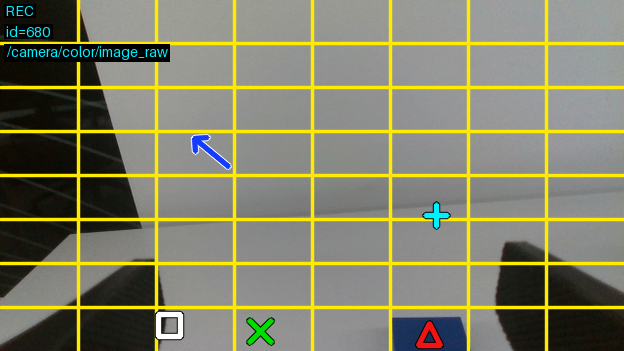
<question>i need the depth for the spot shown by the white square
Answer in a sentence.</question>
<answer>The depth is 42.2 cm.</answer>
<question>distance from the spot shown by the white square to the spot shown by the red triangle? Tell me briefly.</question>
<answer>Close to 24.6 cm.</answer>
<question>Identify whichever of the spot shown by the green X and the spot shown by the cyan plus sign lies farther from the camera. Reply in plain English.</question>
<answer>The spot shown by the cyan plus sign, I'd say.</answer>
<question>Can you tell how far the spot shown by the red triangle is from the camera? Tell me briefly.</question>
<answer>Maybe 32.0 cm.</answer>
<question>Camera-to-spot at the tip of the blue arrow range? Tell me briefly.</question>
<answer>61.6 cm from the camera.</answer>
